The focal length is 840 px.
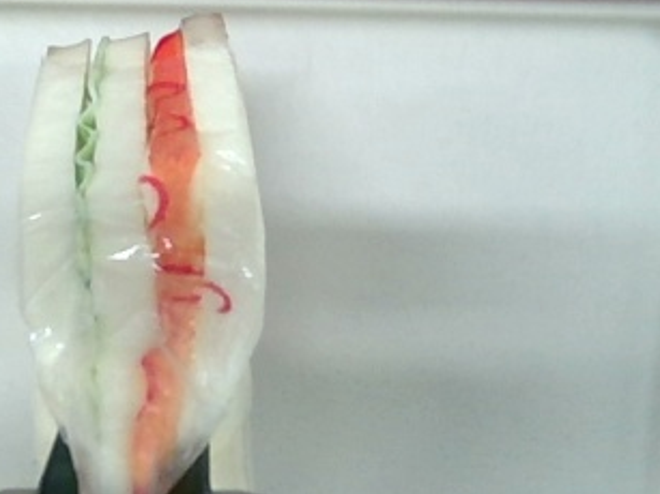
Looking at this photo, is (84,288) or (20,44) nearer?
(84,288)

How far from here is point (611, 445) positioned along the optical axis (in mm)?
322

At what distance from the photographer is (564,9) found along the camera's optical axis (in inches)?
11.30

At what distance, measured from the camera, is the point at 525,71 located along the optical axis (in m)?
0.291

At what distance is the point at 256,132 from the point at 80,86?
0.120 meters

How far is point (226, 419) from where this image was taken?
5.92 inches

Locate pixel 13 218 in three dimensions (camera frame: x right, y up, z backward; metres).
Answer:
(-0.107, 0.010, -0.272)

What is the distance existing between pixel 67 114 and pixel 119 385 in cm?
5.6

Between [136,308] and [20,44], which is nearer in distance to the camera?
[136,308]

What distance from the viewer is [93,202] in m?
0.146

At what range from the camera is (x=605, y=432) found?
1.053ft

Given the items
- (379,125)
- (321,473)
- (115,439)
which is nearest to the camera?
(115,439)

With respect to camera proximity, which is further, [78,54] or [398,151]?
[398,151]

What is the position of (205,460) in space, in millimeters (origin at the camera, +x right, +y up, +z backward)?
(-21, -35, -138)

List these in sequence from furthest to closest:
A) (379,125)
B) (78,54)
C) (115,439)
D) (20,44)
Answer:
(379,125), (20,44), (78,54), (115,439)

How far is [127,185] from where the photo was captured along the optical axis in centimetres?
14.8

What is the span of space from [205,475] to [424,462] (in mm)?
188

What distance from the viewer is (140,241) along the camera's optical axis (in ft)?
0.473

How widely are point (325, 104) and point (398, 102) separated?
25mm

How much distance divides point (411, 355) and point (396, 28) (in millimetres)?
113

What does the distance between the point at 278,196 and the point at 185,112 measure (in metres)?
0.128

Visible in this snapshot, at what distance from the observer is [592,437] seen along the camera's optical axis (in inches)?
12.61

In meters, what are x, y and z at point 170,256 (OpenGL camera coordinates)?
(-0.028, -0.002, -0.144)
